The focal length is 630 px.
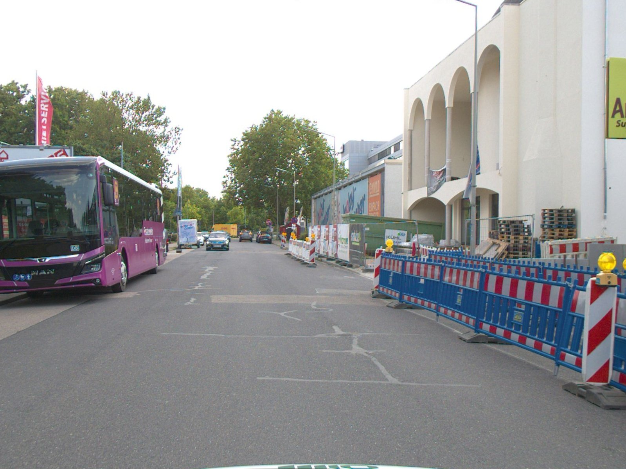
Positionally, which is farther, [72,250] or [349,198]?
[349,198]

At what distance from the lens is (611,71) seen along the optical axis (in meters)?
14.2

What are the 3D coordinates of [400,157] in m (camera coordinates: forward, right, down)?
(52.86, 7.28, -6.13)

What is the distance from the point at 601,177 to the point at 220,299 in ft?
56.9

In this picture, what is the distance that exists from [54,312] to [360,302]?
6295mm

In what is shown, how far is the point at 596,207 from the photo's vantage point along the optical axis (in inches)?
970

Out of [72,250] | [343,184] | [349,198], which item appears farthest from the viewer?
[343,184]

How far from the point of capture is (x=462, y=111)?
47618 millimetres

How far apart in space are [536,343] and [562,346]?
56 cm

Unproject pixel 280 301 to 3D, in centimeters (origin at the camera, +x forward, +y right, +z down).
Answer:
(1370, -71, 139)

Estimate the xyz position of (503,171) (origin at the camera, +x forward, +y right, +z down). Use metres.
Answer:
(29.92, 8.93, -2.81)

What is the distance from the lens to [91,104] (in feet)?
256

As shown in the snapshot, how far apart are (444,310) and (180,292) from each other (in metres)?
6.54

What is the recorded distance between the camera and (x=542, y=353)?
8555 mm

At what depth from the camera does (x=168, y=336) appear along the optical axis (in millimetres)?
9031

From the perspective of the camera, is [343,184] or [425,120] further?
[343,184]

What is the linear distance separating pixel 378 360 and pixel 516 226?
62.5 feet

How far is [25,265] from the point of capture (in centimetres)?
1360

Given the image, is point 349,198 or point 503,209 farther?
point 349,198

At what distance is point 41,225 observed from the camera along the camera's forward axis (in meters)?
16.2

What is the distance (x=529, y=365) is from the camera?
25.6ft

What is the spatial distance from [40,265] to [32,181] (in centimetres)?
179

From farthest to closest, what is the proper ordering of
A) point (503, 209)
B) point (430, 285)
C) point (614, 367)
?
point (503, 209) > point (430, 285) > point (614, 367)
